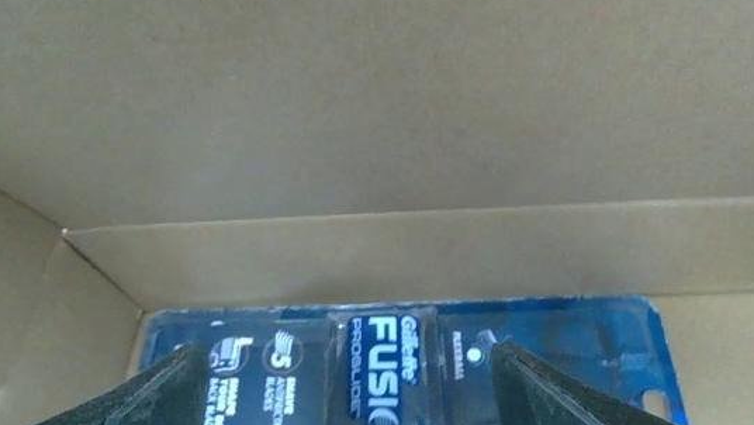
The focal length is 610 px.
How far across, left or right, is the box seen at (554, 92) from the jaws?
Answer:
Right 4.6 cm
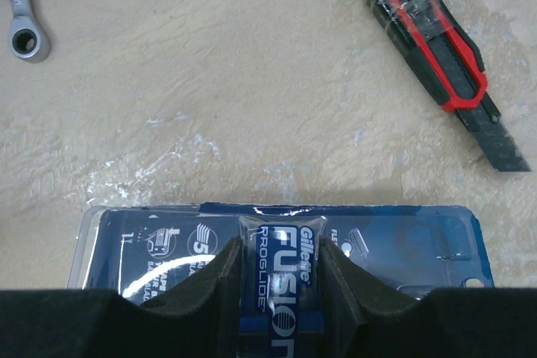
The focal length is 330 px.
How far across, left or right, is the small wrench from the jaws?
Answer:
Left 16.4 cm
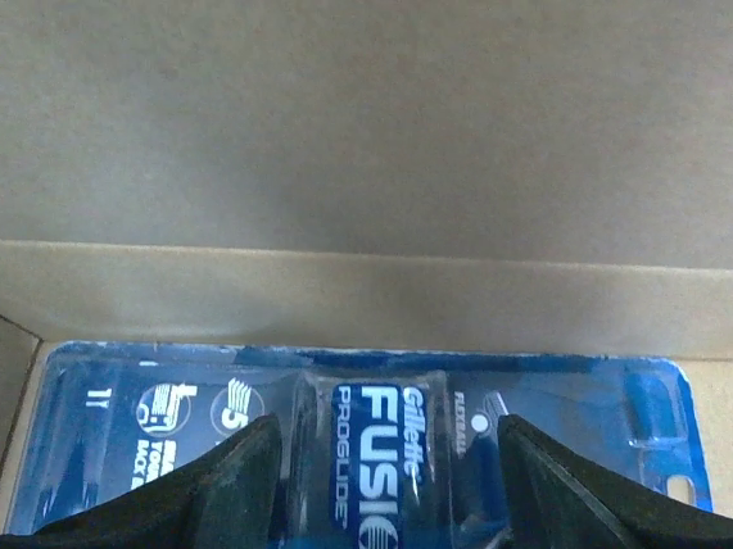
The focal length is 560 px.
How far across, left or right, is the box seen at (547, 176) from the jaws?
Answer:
Right 2.6 cm
